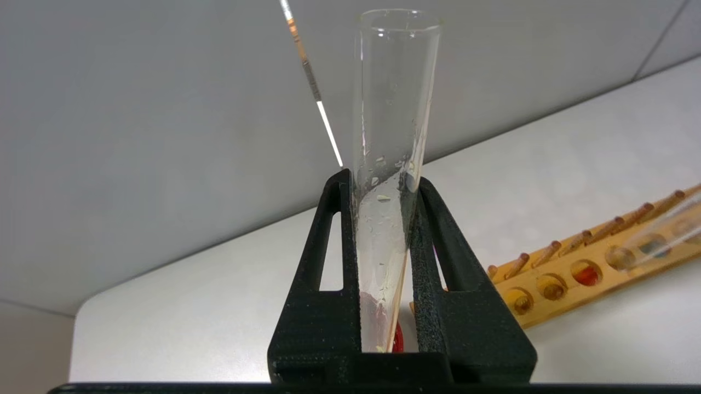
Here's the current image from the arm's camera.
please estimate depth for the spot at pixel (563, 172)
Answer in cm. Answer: Its depth is about 41.4 cm.
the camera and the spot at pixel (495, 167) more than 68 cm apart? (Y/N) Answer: N.
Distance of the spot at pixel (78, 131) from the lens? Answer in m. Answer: 0.277 m from the camera.
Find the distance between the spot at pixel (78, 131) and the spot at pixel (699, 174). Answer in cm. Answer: Approximately 60.6 cm.
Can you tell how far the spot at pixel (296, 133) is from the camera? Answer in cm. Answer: The spot at pixel (296, 133) sits about 35.3 cm away.
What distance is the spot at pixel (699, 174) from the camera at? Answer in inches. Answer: Its depth is about 15.1 in.
